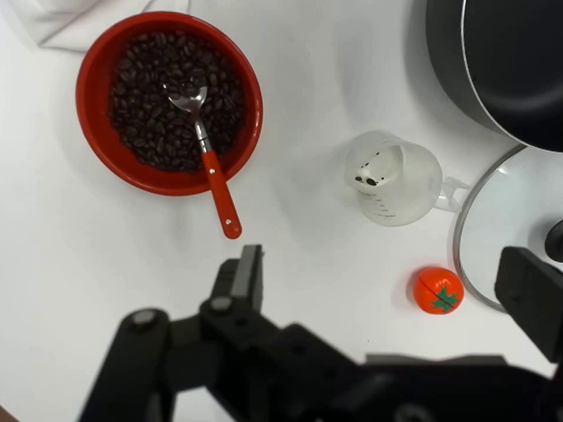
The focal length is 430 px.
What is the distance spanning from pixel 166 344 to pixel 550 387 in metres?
0.080

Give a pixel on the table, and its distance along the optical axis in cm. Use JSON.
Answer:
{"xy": [325, 286], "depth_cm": 54.1}

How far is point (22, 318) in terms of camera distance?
532 millimetres

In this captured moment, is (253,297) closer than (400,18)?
Yes

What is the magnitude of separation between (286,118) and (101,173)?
208mm

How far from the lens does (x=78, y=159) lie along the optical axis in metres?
0.466

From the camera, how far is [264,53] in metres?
0.437

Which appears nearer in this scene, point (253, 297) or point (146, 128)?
point (253, 297)

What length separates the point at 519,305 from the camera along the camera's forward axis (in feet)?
0.470

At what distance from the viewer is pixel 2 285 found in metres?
0.514

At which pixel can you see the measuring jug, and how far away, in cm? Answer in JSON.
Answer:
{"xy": [391, 187], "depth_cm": 44.0}

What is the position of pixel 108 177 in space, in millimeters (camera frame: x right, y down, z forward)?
(-188, -37, 475)

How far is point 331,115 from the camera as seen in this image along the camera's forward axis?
0.464 metres

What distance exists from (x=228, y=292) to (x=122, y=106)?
1.153ft

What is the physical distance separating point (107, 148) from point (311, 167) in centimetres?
21.0

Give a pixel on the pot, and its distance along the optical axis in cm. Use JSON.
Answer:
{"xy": [446, 77], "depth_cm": 39.7}

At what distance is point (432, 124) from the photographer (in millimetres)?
473

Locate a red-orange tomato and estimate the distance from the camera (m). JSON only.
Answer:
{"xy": [438, 292], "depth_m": 0.505}

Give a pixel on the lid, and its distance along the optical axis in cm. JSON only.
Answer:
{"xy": [508, 216], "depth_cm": 52.0}

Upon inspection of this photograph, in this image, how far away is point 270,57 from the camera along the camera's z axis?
43.9 centimetres

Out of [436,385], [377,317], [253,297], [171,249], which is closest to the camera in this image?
[436,385]

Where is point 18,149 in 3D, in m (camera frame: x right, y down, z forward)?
(-0.274, -0.064, 0.460)
